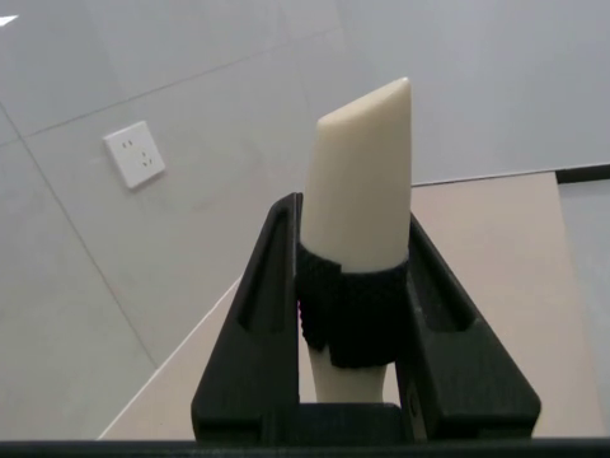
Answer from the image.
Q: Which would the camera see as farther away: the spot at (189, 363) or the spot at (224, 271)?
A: the spot at (224, 271)
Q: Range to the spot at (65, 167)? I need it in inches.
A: 22.9 inches, roughly.
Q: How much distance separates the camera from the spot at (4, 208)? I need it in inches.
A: Close to 19.9 inches.
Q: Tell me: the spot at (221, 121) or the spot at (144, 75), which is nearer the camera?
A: Pretty sure it's the spot at (144, 75).
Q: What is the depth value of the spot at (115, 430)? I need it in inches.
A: Depth: 23.3 inches.
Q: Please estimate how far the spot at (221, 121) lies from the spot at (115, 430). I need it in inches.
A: 24.3 inches or so.
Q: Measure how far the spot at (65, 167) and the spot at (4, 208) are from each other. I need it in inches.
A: My estimate is 4.0 inches.
